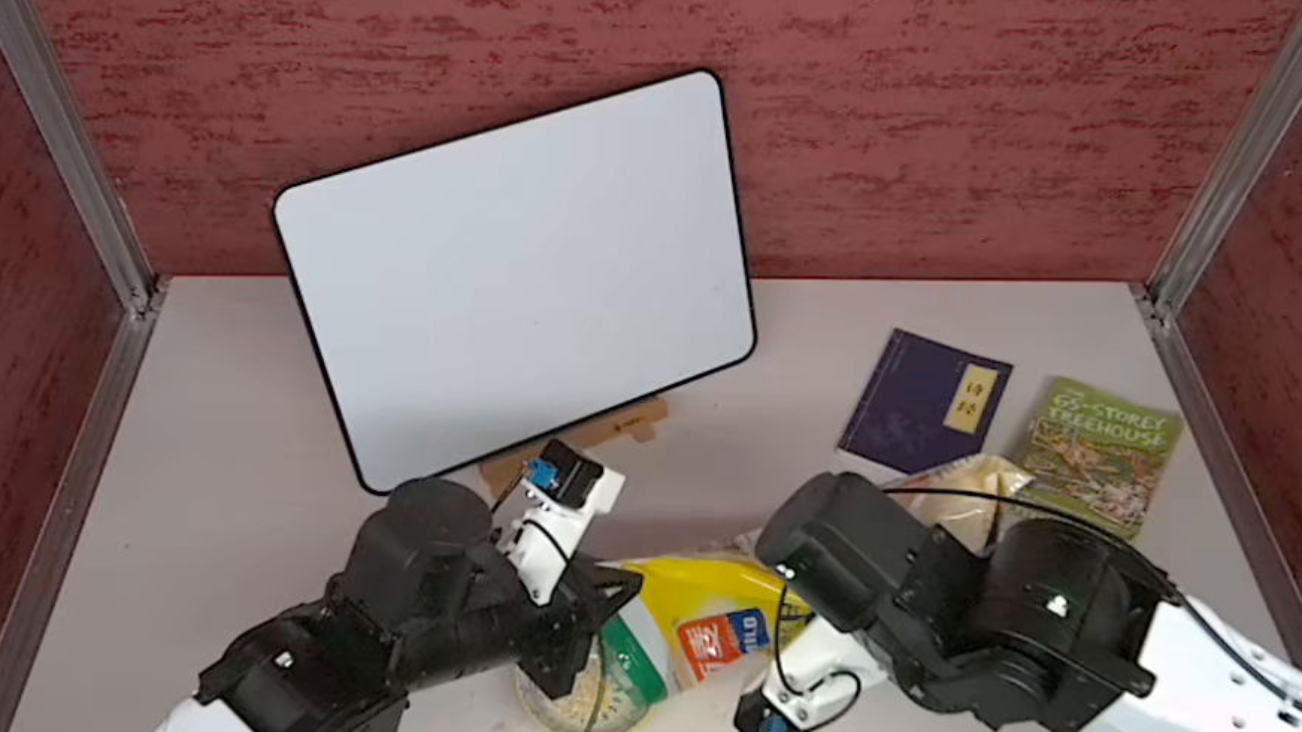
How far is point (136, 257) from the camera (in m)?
1.225
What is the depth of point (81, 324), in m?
1.165
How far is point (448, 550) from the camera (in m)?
0.554
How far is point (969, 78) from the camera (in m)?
1.061
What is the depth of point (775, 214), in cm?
119.8
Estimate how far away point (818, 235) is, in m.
1.220
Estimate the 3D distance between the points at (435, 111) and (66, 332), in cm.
45.1
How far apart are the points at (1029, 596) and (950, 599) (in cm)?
5.0
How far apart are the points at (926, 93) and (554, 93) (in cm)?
36.8
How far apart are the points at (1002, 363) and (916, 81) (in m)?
0.315
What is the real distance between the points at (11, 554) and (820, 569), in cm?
84.6
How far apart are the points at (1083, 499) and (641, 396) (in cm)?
42.9
